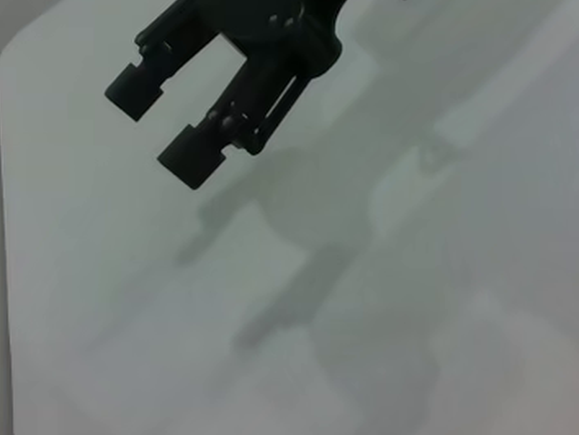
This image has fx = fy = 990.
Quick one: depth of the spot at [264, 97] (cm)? Roughly 32.5cm.
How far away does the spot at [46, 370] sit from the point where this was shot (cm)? Roughly 48.7cm.
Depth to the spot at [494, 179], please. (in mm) Roughly 408mm.
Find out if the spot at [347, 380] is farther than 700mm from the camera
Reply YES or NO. NO.
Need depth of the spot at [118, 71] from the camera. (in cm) Roughly 59.4cm.
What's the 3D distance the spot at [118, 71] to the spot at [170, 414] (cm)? Roughly 24.5cm.
